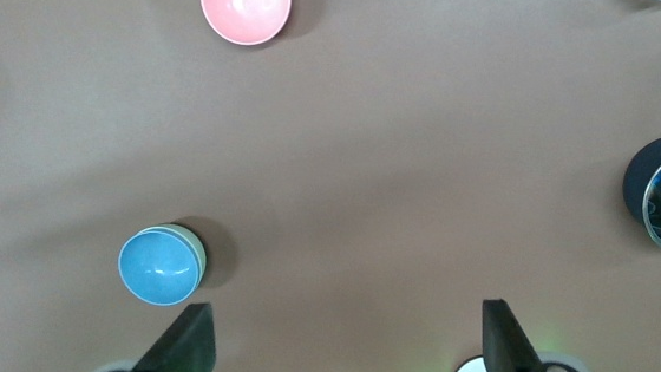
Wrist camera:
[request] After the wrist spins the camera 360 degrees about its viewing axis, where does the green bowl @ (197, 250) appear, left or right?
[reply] left
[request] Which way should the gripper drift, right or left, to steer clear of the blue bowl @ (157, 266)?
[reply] right
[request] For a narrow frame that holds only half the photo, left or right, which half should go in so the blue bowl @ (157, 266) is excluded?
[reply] right
